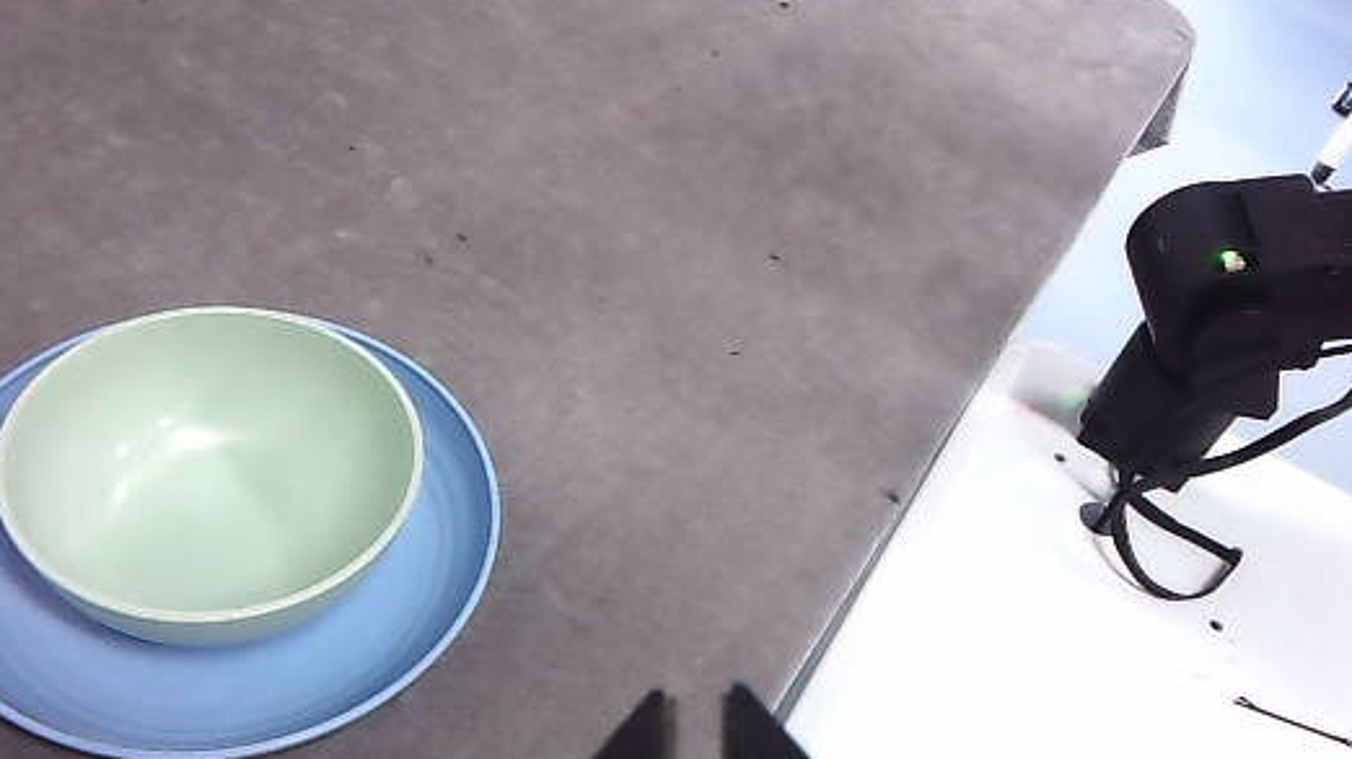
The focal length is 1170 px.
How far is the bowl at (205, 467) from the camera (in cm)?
43.3
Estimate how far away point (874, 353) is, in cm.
60.6
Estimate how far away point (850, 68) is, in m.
0.778
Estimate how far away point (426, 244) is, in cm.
58.0
